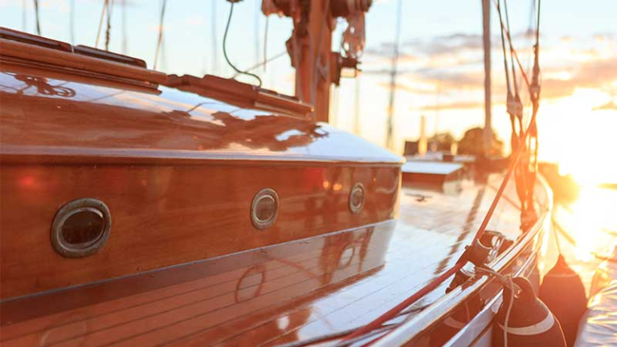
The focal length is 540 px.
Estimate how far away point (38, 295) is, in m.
1.316
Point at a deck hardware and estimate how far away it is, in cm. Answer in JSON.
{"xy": [80, 227], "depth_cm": 136.1}
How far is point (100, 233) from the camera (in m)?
1.387
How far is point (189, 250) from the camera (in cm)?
155.7
